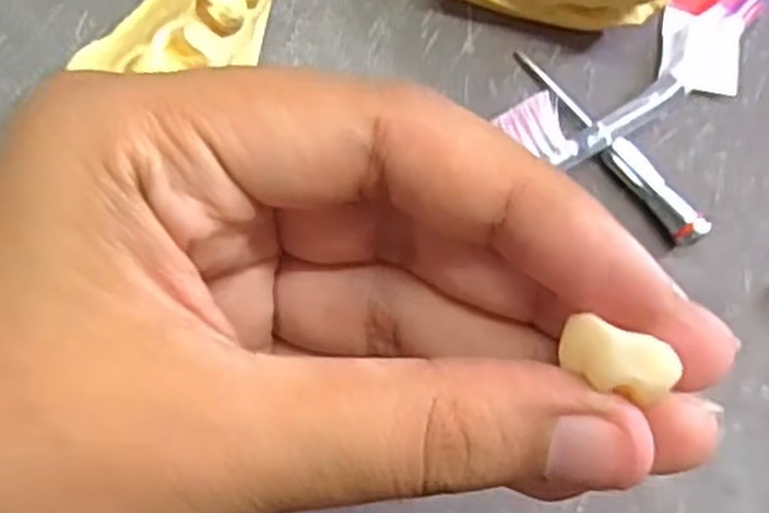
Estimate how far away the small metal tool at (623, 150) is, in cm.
20.4
